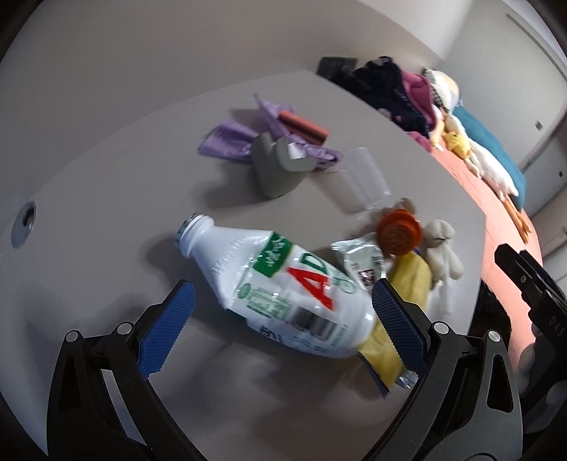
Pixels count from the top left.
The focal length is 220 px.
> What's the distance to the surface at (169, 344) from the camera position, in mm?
74 mm.
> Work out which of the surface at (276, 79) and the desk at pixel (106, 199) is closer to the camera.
The desk at pixel (106, 199).
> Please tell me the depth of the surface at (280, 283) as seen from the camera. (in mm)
130 mm.
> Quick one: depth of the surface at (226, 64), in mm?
262 mm.
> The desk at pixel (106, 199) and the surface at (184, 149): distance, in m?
0.100 m.
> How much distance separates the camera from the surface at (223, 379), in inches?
4.7 in.
